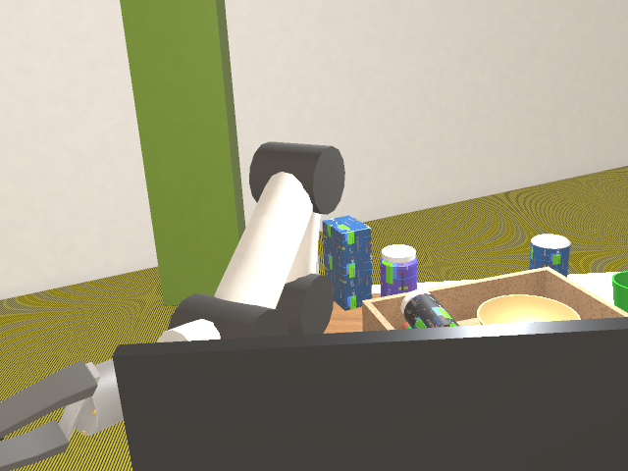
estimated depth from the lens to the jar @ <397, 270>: 1.26 metres
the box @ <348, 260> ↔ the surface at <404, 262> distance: 0.11 metres
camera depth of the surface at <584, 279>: 1.36 metres
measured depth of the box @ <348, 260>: 1.25 metres
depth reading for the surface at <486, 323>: 1.14 metres
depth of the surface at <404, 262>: 1.26 metres
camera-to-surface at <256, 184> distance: 0.88 metres
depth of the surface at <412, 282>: 1.28 metres
